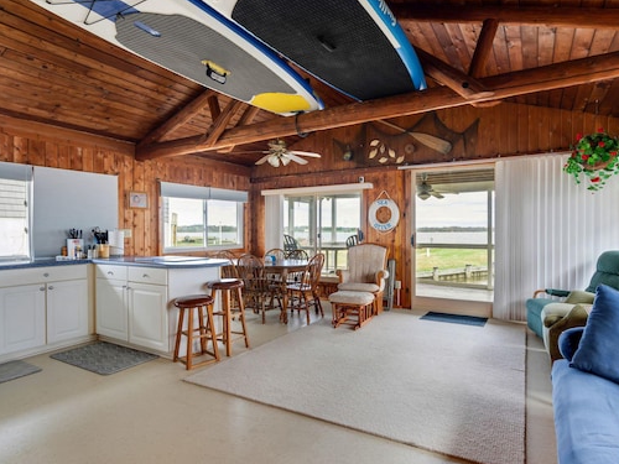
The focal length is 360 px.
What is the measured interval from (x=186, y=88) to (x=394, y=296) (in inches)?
164

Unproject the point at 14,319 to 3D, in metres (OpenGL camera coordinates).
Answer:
(-2.80, -0.84, -3.60)

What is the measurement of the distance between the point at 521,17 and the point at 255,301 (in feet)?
15.0

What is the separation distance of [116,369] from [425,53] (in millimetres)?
3981

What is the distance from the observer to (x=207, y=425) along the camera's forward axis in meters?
2.37

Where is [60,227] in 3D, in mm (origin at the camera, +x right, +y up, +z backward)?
(-2959, 57, -4480)

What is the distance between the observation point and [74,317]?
403 centimetres

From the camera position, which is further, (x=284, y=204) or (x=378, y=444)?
(x=284, y=204)

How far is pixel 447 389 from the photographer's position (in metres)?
2.71

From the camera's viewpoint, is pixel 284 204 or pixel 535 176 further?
pixel 284 204

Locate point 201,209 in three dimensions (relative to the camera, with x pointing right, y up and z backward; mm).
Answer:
(-1854, 384, -6328)

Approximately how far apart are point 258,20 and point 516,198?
13.1 ft

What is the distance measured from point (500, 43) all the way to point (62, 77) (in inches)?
173

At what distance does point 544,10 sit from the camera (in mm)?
2393

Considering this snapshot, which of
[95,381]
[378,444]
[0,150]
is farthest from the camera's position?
[0,150]

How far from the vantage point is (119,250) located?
4.78 m

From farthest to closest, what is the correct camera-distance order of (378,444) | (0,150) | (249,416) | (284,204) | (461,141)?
(284,204)
(461,141)
(0,150)
(249,416)
(378,444)

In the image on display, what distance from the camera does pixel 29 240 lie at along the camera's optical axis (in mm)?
4271

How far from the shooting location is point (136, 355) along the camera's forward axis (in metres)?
3.70

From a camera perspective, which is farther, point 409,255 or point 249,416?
point 409,255

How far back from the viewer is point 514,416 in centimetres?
228

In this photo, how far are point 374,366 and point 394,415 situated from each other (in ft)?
2.75

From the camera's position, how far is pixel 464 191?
23.9 ft
